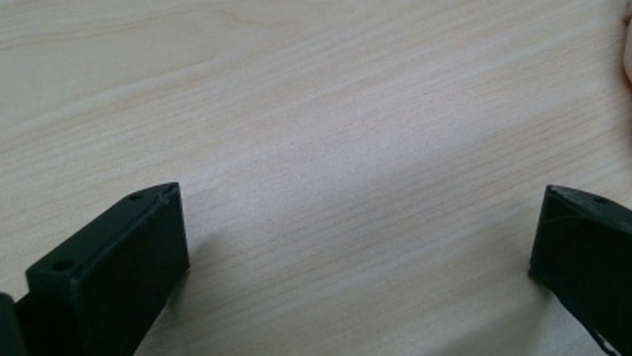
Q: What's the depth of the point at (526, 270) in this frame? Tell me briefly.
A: It's 95 millimetres away.
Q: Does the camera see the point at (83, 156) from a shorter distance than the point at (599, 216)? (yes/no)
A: No.
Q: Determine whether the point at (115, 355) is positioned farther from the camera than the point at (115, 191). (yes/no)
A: No.
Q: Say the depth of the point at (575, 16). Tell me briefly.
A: Looks like 137 millimetres.
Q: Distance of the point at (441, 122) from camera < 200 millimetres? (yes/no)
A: Yes.
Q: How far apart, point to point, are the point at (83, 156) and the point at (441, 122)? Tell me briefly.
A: The distance is about 113 millimetres.
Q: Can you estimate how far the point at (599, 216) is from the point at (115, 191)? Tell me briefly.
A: It's about 120 millimetres.
